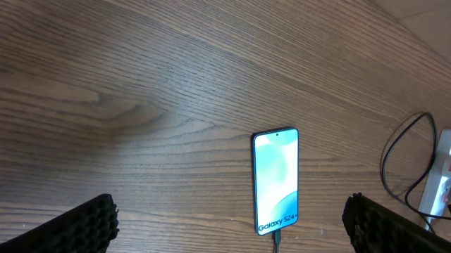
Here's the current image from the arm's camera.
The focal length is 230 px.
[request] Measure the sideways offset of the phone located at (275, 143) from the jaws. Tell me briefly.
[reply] 6.8 centimeters right or so.
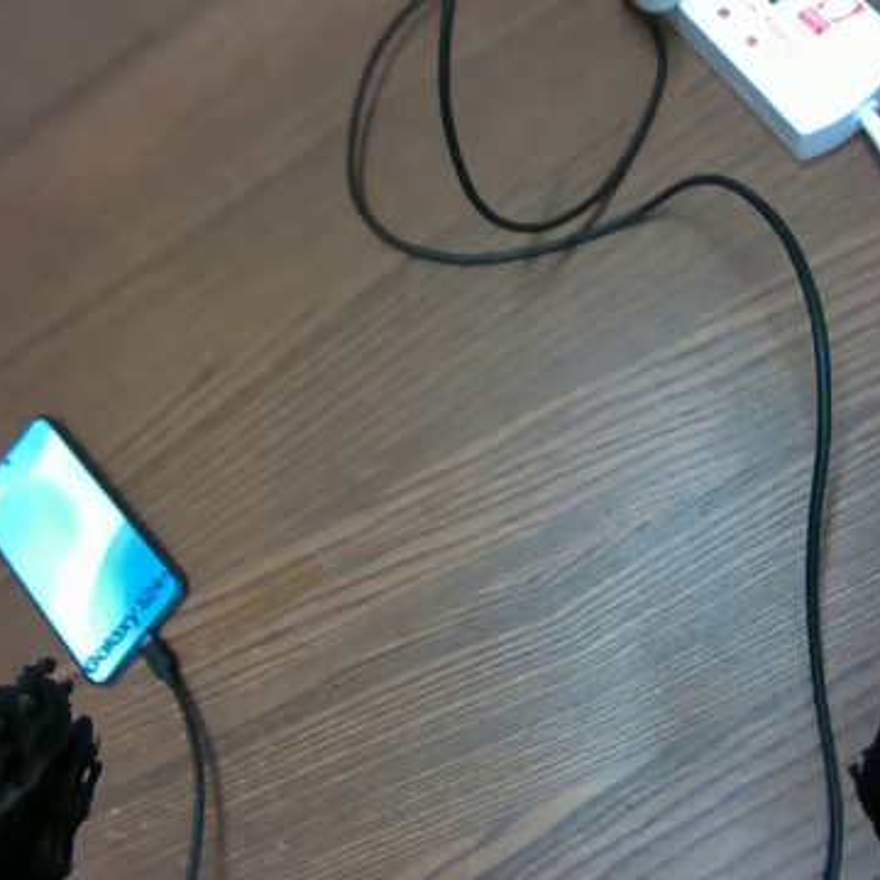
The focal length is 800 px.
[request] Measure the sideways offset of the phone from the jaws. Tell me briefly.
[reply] 22.0 centimeters left or so.
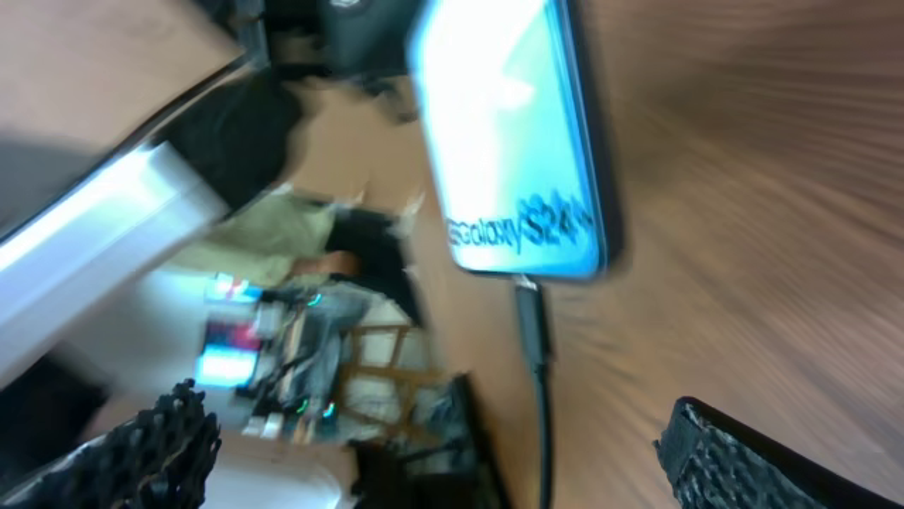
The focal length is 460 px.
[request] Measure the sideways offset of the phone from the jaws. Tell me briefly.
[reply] 1.3 centimeters right or so.
